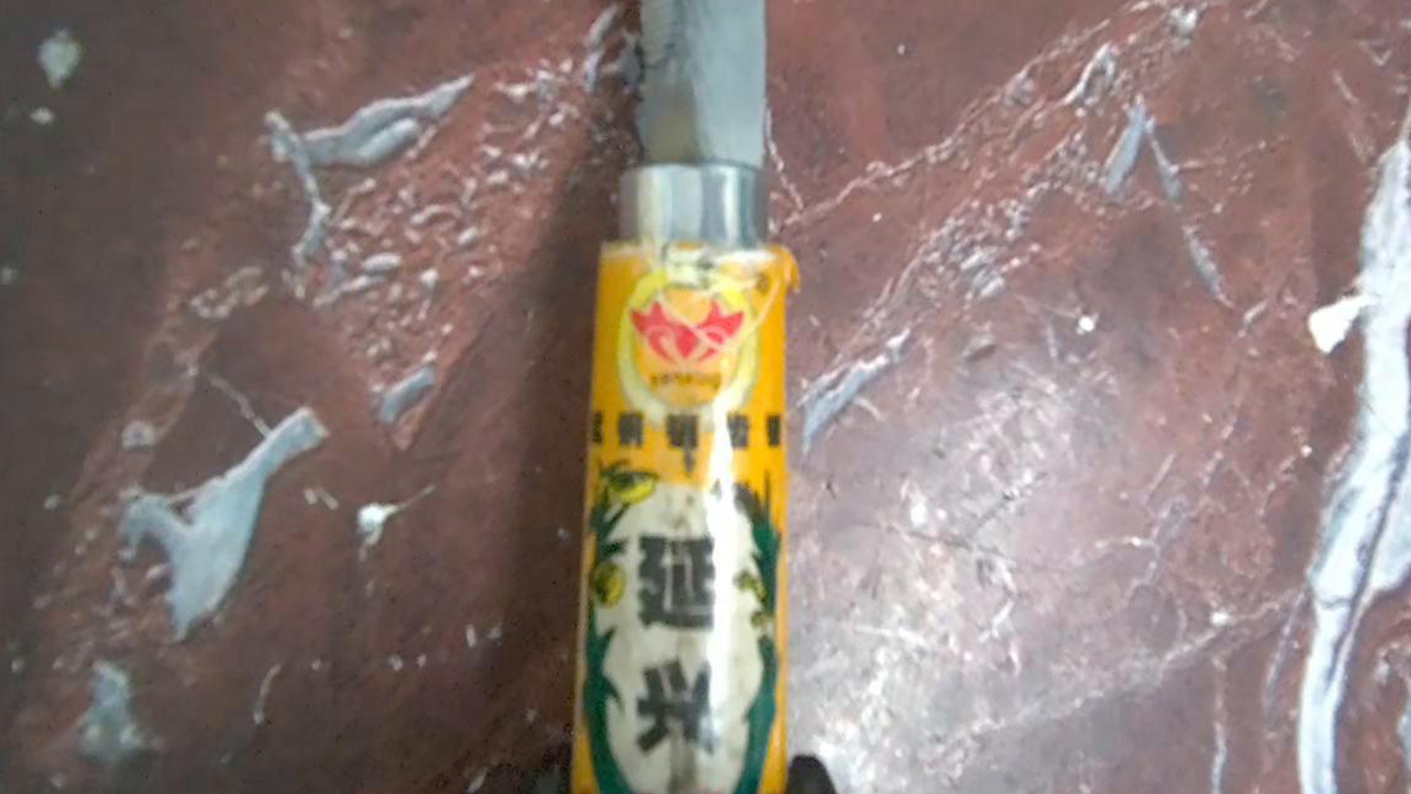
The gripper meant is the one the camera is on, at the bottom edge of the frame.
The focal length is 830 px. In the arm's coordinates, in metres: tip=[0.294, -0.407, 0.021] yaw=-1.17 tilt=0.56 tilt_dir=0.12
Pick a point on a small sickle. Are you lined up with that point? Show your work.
Small sickle: pixel (680, 534)
Where the gripper would land: (669, 765)
Error right in the image ≈ -0.004 m
Error up in the image ≈ 0.032 m
Image right, in the arm's axes = (cos(yaw), sin(yaw)) = (cos(-1.17), sin(-1.17)) = (0.390, -0.921)
Image up, in the arm's axes = (-sin(yaw), cos(yaw)) = (0.921, 0.390)
Move = error right × image right + error up × image up = -0.004 × (0.390, -0.921) + 0.032 × (0.921, 0.390) = (0.028, 0.016) m
New position = tip + move = (0.294, -0.407) + (0.028, 0.016) = (0.322, -0.391) m
Distance to move = √(0.028² + 0.016²) = 0.032 m
Lined up (within 0.02 m)? 0.032 ≥ 0.02, so no
